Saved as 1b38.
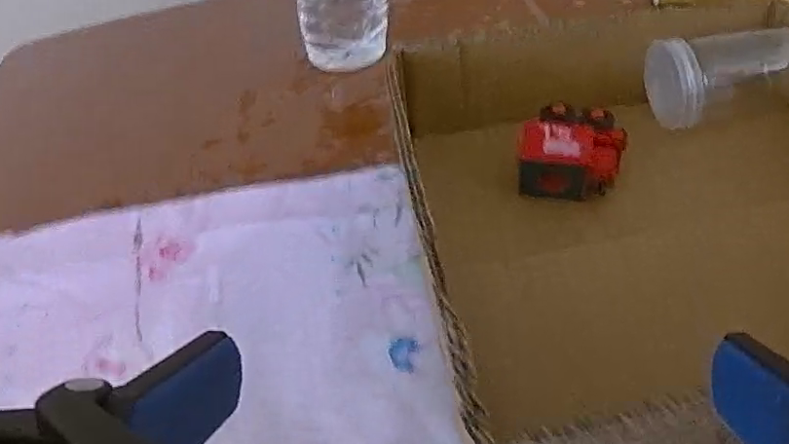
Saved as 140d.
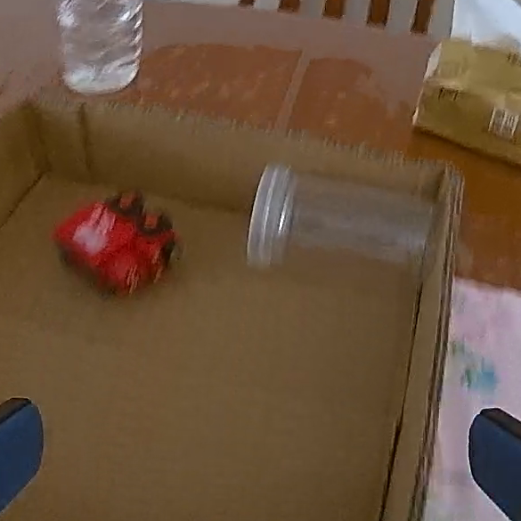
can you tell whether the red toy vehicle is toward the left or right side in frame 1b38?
right
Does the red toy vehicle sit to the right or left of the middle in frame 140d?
left
